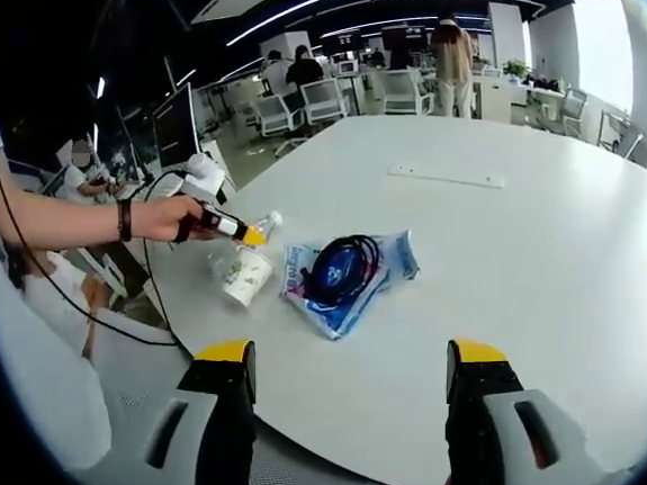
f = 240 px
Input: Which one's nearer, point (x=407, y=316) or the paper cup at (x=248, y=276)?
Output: point (x=407, y=316)
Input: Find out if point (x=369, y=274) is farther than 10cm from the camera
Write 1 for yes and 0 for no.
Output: 1
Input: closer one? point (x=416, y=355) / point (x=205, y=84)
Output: point (x=416, y=355)
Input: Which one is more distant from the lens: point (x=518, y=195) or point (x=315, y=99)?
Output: point (x=315, y=99)
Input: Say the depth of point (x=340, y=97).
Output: roughly 256.2cm
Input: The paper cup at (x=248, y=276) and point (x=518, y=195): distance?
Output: roughly 55.7cm
